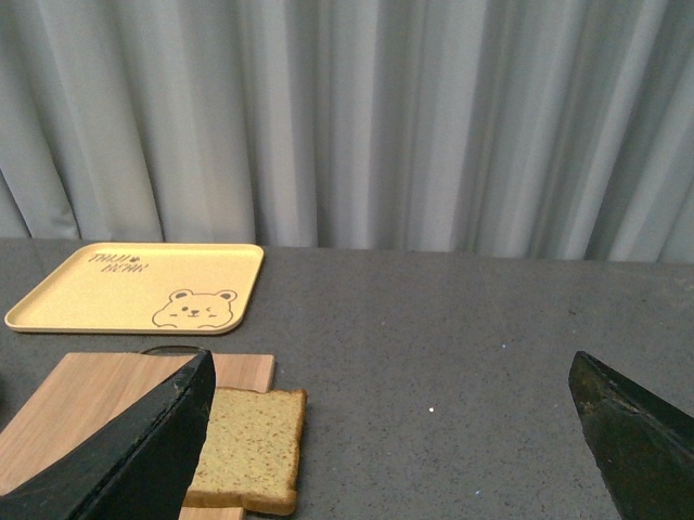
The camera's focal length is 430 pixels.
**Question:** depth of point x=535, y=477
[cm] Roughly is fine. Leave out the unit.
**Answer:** 38

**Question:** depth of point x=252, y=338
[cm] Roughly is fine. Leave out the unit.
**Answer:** 55

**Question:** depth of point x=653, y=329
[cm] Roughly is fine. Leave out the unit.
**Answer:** 57

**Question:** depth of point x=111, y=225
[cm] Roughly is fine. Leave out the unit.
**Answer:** 74

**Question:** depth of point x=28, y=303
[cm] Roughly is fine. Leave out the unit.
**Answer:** 60

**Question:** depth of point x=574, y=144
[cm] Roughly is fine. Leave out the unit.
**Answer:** 69

